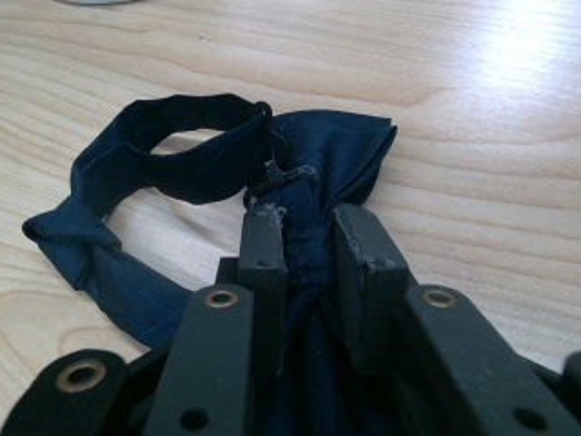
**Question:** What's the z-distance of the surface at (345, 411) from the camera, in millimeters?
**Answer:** 83

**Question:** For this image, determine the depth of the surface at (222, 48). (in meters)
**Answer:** 0.168

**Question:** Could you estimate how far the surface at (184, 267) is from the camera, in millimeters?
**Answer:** 119

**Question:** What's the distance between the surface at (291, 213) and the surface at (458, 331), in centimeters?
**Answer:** 5.3

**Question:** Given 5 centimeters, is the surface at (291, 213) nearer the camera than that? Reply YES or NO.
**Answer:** NO

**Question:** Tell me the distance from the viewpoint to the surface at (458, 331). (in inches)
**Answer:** 2.5

